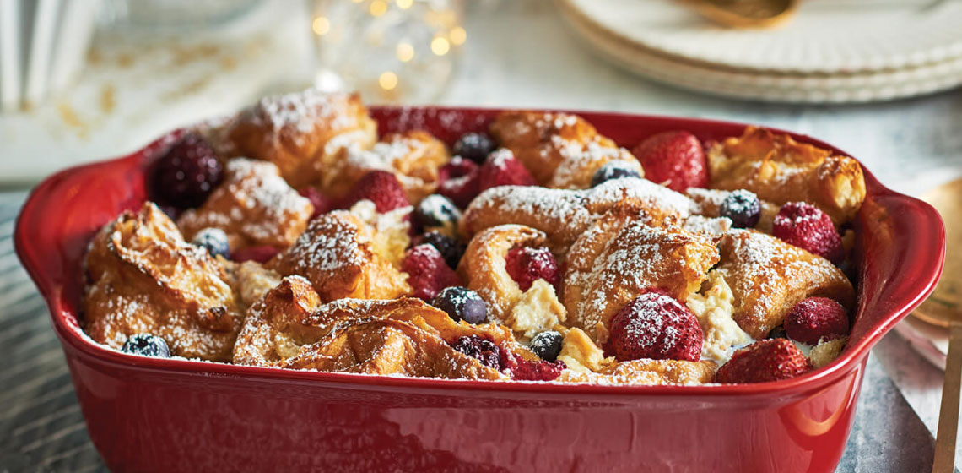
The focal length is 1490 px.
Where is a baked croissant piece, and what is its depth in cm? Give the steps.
Position in the image: (361, 337)
Opposite edges: (245, 326), (531, 355)
Size in pixels = √((531 − 245)² + (355 − 326)²) = 287 px
Actual size ≈ 7.6 cm
Depth = focal length × actual size / size in pixels = 1490 × 7.6 / 287 = 39.5 cm
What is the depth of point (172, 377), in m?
0.384
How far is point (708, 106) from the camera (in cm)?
62.8
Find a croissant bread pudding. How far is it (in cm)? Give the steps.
Position in the image: (480, 252)
Opposite edges: (94, 247), (850, 264)
Size in pixels = √((850 − 94)² + (264 − 247)²) = 756 px
Actual size ≈ 22.0 cm
Depth = focal length × actual size / size in pixels = 1490 × 22.0 / 756 = 43.4 cm
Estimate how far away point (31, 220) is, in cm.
45.3
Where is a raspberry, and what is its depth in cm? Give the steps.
Position in the image: (655, 329)
Opposite edges: (611, 326), (700, 334)
Size in pixels = √((700 − 611)² + (334 − 326)²) = 89 px
Actual size ≈ 2.4 cm
Depth = focal length × actual size / size in pixels = 1490 × 2.4 / 89 = 40.2 cm
